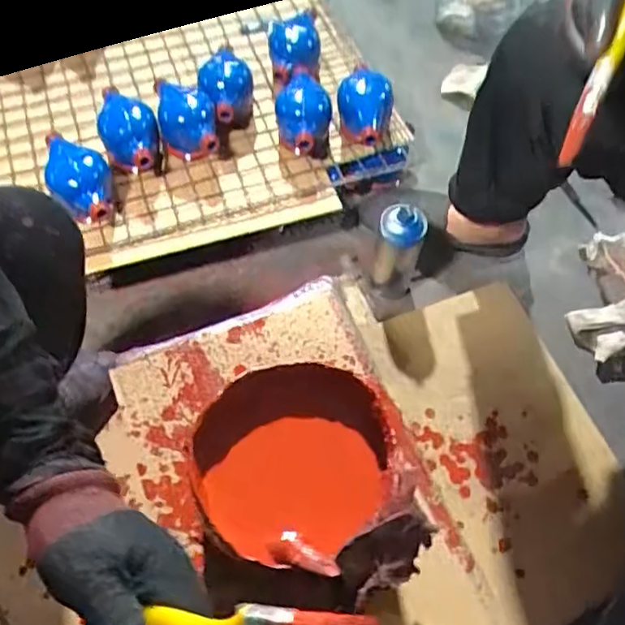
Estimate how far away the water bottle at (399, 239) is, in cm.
90.5
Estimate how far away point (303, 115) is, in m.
0.88
